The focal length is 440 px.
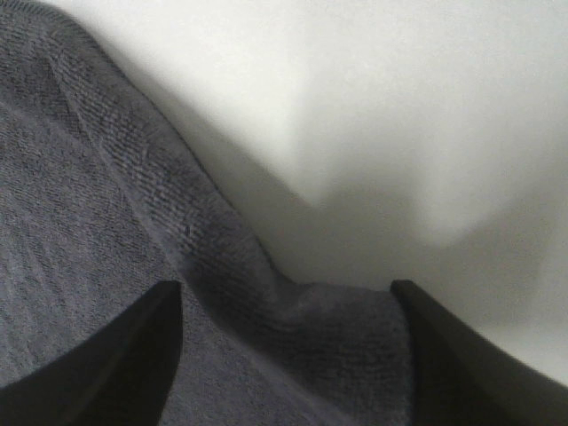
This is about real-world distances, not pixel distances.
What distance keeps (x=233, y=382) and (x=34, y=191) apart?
10.2cm

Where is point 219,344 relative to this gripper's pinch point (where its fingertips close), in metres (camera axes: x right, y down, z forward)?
(-0.022, 0.018, 0.029)

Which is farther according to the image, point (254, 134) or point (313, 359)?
point (254, 134)

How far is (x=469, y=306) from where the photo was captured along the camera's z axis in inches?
4.70

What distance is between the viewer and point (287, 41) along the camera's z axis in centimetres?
11.4

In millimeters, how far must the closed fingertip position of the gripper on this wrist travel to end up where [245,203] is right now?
37

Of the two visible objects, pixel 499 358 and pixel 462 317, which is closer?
pixel 499 358

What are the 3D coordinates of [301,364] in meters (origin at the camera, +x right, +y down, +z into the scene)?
(0.004, 0.040, 0.108)

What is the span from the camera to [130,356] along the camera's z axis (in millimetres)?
84

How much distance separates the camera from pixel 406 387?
0.10 metres

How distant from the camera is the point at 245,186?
137mm

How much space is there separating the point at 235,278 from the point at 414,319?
4.5 cm

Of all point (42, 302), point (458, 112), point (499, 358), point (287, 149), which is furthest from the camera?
point (42, 302)

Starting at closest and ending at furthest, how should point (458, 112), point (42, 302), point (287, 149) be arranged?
point (458, 112)
point (287, 149)
point (42, 302)

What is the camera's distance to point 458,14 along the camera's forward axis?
0.315 feet

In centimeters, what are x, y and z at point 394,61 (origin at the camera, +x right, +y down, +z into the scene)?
(2.6, -3.2, 10.5)

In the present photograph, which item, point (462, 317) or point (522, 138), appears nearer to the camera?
point (522, 138)

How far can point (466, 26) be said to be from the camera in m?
0.10

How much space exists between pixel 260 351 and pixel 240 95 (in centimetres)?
7.0

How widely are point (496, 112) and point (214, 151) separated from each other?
0.258 feet

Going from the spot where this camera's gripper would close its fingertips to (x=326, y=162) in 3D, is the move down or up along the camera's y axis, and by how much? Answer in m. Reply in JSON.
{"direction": "up", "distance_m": 0.041}

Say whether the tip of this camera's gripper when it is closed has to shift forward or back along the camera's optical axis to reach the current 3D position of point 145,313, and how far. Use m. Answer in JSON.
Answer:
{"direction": "back", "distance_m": 0.025}

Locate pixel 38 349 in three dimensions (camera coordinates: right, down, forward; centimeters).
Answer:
(-12.2, 7.5, 22.3)

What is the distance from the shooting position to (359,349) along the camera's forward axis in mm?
105

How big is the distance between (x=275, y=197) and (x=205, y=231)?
27 mm

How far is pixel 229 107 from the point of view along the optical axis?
129 millimetres
